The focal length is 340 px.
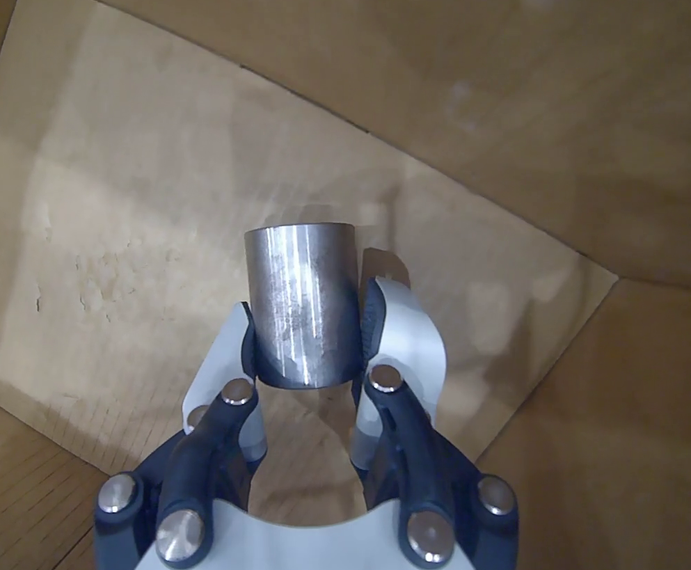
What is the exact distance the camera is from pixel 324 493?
165mm

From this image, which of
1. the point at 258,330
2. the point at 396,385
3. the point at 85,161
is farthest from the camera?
the point at 85,161

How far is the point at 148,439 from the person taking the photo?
0.165 metres

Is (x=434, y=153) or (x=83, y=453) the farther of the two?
(x=83, y=453)

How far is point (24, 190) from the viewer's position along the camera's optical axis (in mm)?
145

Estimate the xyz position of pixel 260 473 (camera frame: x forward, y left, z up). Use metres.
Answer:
(0.165, 0.044, -0.097)

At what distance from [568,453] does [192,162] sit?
0.187 metres

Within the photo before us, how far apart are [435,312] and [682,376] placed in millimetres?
80

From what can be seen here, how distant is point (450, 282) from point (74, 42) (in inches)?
7.63

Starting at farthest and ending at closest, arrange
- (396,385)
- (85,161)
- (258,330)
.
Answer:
(85,161)
(258,330)
(396,385)

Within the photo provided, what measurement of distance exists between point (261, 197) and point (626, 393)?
153 millimetres

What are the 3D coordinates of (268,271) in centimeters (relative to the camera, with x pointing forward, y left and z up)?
(10.6, 2.5, 0.3)

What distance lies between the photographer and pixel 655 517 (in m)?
0.090

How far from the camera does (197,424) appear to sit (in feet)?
0.254

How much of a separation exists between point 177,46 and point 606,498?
0.227m

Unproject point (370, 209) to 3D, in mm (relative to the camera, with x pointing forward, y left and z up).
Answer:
(140, -9, 29)

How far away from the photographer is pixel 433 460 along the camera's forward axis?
0.068 meters

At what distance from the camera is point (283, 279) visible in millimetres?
104

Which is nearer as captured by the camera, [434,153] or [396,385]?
[396,385]

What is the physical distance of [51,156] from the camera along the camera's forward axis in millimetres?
142

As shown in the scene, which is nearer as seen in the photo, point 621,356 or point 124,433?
point 621,356

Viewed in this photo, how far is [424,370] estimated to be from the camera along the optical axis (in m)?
0.092

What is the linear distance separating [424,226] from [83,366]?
0.179m
